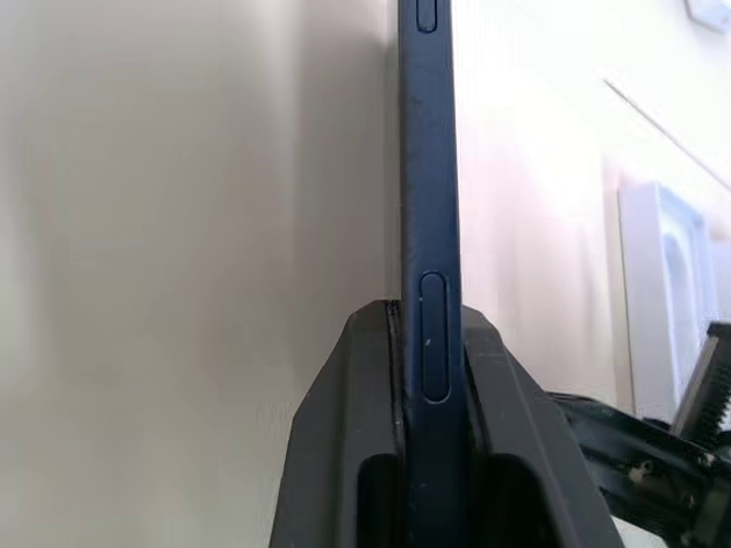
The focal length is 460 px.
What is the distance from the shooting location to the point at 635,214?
266 millimetres

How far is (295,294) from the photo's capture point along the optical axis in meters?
0.121

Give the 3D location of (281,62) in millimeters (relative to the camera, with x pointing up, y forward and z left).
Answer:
(59, 127, 23)

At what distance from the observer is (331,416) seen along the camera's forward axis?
64mm

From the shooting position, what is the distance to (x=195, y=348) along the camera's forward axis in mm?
103

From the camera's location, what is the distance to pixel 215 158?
0.111 metres

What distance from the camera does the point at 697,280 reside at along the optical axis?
1.032 feet

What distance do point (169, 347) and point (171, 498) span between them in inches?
1.25

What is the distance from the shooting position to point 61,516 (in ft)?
0.277

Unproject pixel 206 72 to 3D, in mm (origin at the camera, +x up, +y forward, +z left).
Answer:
(50, 112, 39)

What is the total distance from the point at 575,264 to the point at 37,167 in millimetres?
221

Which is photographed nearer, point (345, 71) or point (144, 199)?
point (144, 199)

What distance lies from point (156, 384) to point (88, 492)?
23mm

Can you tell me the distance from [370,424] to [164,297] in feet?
0.203

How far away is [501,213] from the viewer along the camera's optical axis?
191 mm

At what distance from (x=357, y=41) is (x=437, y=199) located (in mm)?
100

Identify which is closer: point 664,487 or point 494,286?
point 664,487

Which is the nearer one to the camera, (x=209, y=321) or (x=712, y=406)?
(x=209, y=321)

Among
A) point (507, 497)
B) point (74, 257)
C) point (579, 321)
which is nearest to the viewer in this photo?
point (507, 497)

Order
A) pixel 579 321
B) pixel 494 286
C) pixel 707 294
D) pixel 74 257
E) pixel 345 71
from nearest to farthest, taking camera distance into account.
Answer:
pixel 74 257, pixel 345 71, pixel 494 286, pixel 579 321, pixel 707 294

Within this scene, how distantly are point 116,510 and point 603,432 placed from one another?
0.457ft

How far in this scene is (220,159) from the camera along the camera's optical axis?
11.2 centimetres

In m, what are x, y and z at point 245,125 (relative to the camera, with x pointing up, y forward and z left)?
(0.038, 0.118, 0.031)
